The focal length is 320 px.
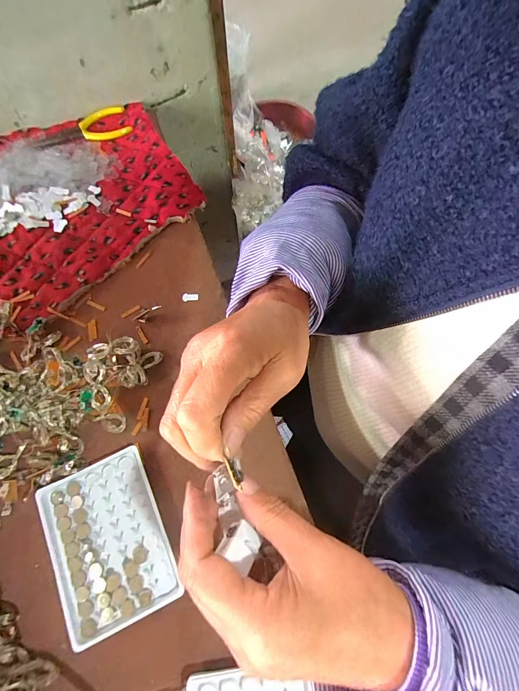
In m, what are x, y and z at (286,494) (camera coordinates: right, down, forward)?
(0.025, 0.138, 0.294)

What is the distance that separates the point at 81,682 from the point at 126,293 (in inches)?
13.47

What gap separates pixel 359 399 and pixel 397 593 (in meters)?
0.190

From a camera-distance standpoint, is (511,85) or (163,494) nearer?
(511,85)

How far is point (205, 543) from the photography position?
17.3 centimetres

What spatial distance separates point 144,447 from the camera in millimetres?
304

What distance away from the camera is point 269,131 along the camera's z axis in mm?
1364

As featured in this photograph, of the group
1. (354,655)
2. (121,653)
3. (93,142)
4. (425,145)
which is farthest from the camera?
(93,142)

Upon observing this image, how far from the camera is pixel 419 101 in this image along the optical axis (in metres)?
0.186

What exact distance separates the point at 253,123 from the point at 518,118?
1.465 metres

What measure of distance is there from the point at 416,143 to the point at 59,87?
17.88 inches

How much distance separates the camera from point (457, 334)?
22.0 centimetres

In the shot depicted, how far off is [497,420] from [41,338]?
405mm

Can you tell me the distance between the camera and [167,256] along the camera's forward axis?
0.367 meters

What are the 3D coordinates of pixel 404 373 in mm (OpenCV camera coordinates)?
(122, 23, 267)

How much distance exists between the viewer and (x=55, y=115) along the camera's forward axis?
0.423 meters

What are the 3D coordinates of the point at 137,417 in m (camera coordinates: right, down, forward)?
(-0.119, 0.070, 0.312)

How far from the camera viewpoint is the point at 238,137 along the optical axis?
1313mm

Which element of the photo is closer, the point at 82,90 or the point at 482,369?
the point at 482,369

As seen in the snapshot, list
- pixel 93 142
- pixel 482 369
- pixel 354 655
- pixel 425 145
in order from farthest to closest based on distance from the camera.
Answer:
pixel 93 142
pixel 482 369
pixel 425 145
pixel 354 655

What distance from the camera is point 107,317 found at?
0.349 meters

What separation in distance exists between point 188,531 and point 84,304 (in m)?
0.274
